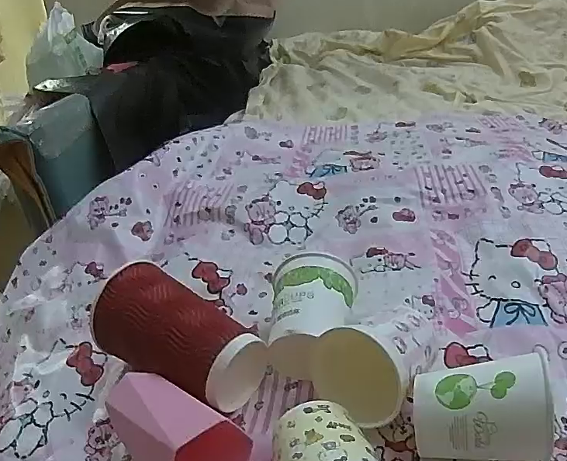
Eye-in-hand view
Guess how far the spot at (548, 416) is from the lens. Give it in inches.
8.4 inches

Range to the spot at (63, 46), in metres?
1.111 metres

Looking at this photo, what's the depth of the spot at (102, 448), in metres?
0.321 metres

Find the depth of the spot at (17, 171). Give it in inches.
23.0 inches

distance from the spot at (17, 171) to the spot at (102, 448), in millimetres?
430 millimetres

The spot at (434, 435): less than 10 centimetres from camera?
no

